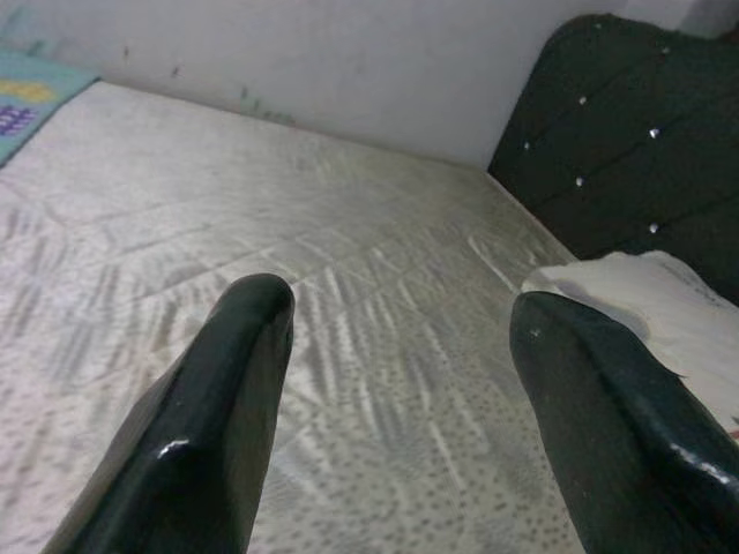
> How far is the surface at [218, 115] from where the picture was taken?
50.4 in
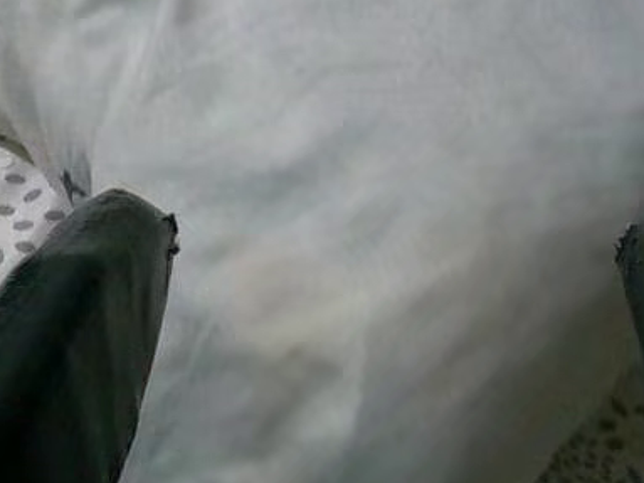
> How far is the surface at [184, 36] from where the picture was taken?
7.3 in
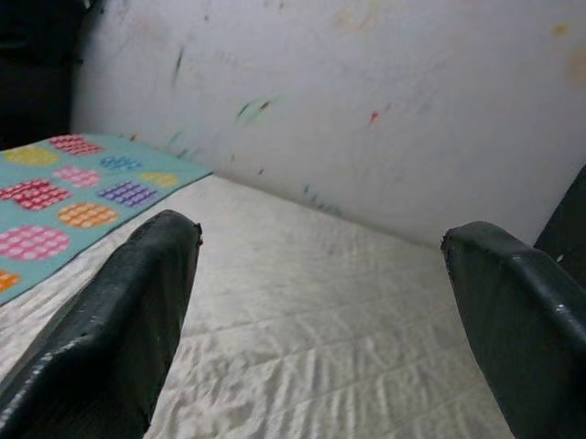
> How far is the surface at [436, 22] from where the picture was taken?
46.2 in
